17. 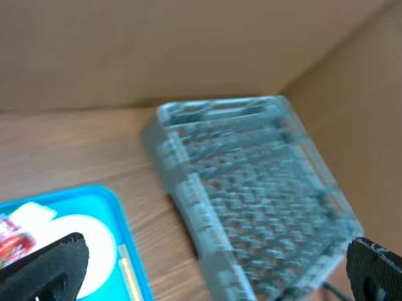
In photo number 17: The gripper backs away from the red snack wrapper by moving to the right.
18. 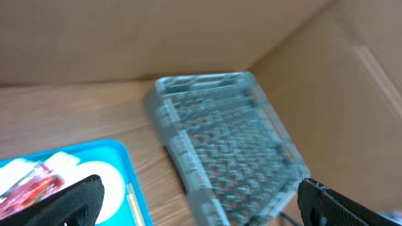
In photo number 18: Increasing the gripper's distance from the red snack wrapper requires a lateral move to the right.
